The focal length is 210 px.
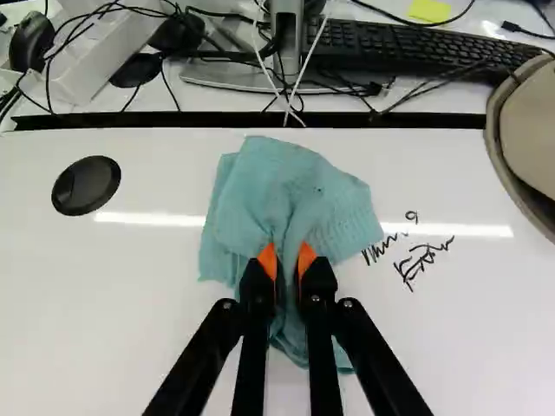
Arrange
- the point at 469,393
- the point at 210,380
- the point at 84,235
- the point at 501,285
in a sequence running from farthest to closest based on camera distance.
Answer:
the point at 84,235, the point at 501,285, the point at 469,393, the point at 210,380

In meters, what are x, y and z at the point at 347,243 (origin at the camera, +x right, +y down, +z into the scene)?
(0.066, 0.028, 0.221)

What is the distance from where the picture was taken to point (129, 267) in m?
0.23

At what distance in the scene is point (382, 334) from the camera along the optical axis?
20.5 centimetres

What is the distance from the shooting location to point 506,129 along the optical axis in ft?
0.93

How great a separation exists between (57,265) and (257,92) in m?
0.34

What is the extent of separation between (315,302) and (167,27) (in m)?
0.47

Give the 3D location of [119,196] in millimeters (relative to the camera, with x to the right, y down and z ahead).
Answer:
(-212, -26, 262)

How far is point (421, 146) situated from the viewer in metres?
0.29

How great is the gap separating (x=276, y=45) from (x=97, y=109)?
28.7 centimetres

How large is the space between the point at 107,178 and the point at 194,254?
0.536 ft

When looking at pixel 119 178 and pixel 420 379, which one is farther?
pixel 119 178

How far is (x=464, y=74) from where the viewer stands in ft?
0.99

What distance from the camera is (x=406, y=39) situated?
324mm

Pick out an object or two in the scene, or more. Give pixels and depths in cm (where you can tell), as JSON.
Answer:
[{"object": "green towel", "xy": [296, 190]}, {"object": "round black disc", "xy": [85, 185], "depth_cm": 26.4}, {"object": "monitor stand", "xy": [288, 26], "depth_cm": 25.9}, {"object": "keyboard", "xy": [408, 48], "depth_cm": 30.8}]

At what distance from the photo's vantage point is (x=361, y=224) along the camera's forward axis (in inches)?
8.92

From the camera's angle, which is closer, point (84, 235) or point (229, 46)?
point (84, 235)

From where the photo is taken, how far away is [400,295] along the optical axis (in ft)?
0.71
